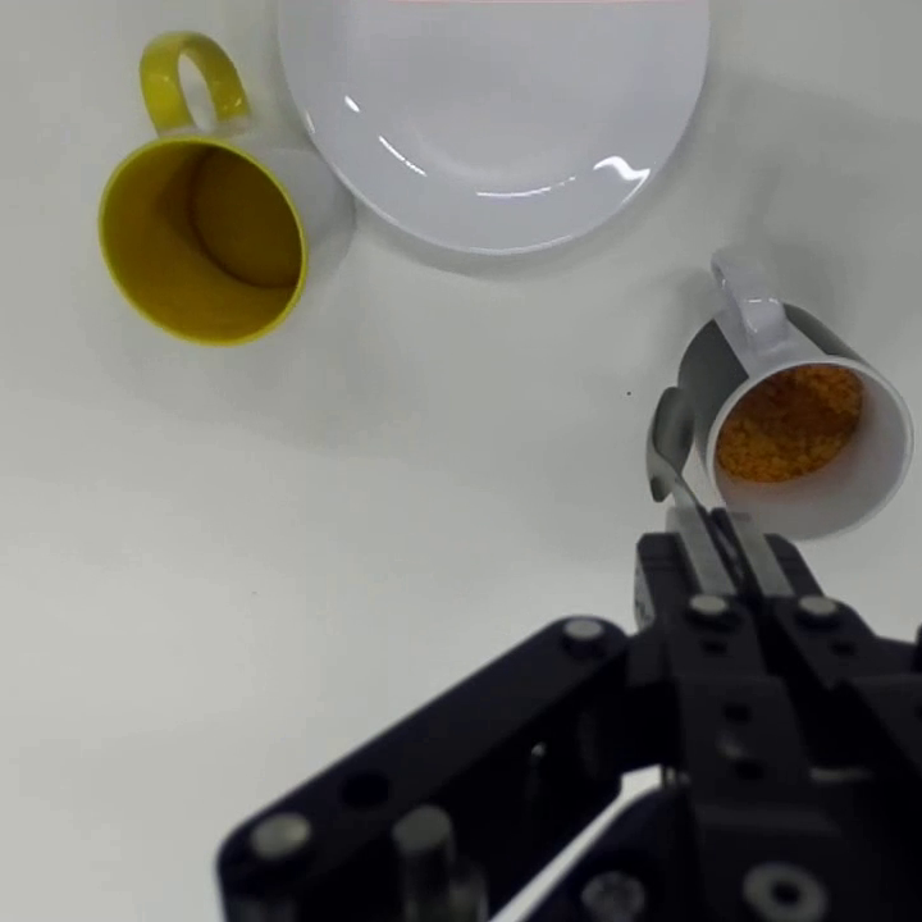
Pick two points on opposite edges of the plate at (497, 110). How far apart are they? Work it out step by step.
Real span ~ 17.3 cm
Opposite edges: (307, 127), (685, 127)
Span in pixels = 685 - 307 = 378 px
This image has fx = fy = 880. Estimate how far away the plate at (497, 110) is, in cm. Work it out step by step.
Depth = focal length * real span / span in pixels = 880 * 17.3 / 378 = 40.3 cm
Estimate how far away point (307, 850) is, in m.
0.083
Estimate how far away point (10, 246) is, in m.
0.442
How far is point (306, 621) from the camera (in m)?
0.535
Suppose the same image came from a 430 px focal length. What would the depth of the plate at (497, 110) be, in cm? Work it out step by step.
Depth = focal length * real span / span in pixels = 430 * 17.3 / 378 = 19.7 cm
